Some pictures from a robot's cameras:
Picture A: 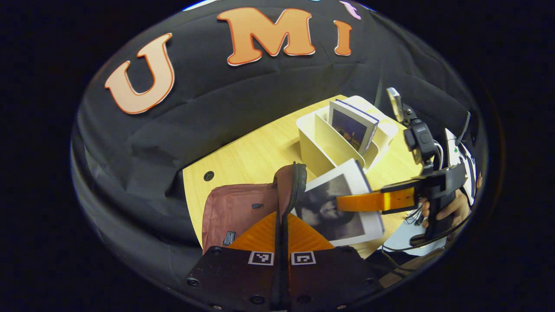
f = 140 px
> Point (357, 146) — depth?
374 millimeters.
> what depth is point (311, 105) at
760 millimeters.
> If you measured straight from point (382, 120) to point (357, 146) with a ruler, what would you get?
219 millimeters.
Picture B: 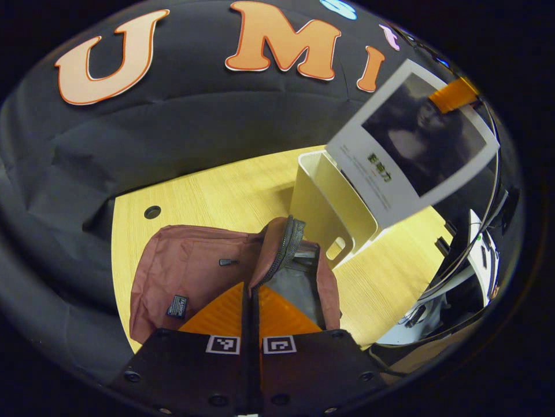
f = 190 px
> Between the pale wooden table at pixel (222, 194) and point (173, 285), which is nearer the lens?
Point (173, 285).
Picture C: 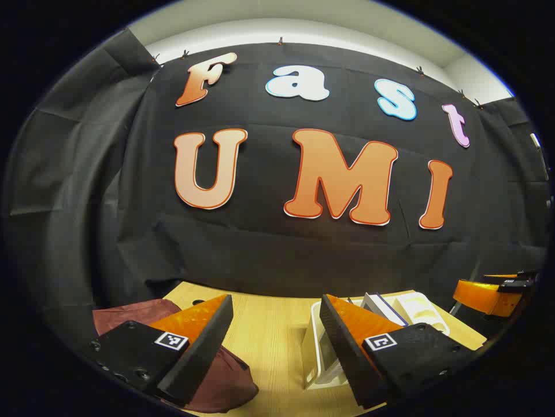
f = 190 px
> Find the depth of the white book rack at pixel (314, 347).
261 millimeters.
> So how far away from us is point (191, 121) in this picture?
600 millimeters.
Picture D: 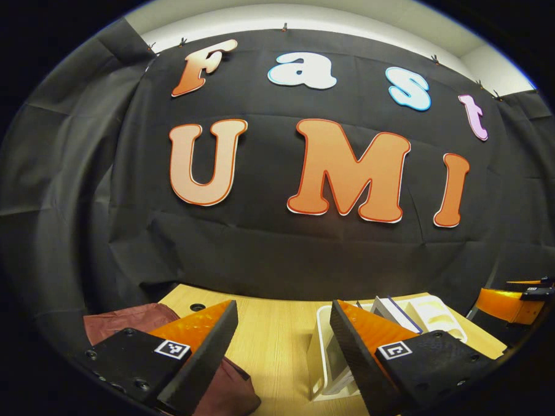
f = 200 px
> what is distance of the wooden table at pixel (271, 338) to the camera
449 millimeters.
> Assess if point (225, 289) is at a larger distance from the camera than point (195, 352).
Yes.
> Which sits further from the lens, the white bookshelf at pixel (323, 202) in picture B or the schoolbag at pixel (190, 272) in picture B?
The white bookshelf.
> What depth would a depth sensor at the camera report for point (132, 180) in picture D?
615 millimeters.
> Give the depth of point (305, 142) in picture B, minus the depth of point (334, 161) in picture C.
186 millimeters.
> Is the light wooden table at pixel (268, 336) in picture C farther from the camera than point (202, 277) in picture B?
Yes.
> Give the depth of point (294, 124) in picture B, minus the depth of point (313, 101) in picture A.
-106 millimeters.
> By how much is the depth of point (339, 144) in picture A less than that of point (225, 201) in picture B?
125 millimeters.
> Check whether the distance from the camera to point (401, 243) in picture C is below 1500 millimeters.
Yes.
